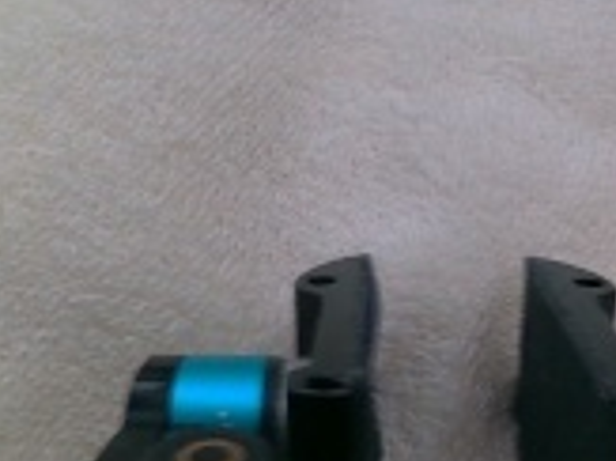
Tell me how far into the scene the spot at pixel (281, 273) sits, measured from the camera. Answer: 4.5 inches.
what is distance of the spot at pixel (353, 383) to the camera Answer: 2.9 inches.
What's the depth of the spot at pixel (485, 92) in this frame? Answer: 5.6 inches.
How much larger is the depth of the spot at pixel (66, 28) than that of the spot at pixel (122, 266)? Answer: 1.2 inches.
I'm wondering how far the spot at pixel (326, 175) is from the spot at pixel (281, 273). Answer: 0.8 inches.
